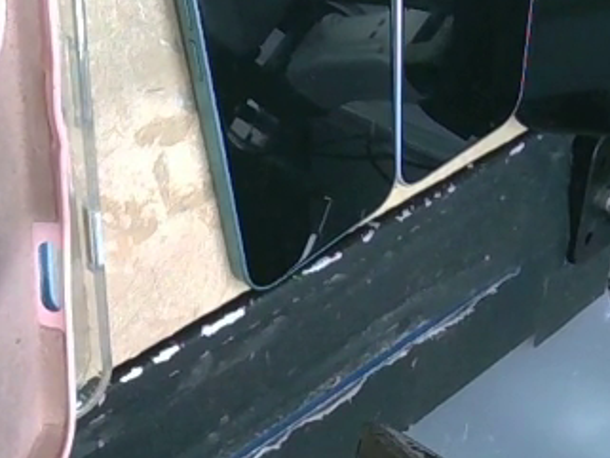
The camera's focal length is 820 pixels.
1. Which is closer to the camera if you compare the surface at (101, 171) and the surface at (308, 381)?
The surface at (101, 171) is closer to the camera.
2. Which is closer to the camera if you compare the surface at (204, 426) and the surface at (458, 405)?
The surface at (204, 426) is closer to the camera.
3. Which is closer to the camera if you compare the surface at (282, 379) and the surface at (523, 384)?
The surface at (282, 379) is closer to the camera.
4. What distance is the surface at (403, 8) from the camera at?
Its depth is about 263 mm.
5. I'd like to know the distance between the surface at (523, 384) and the surface at (101, 171).
About 307 mm.
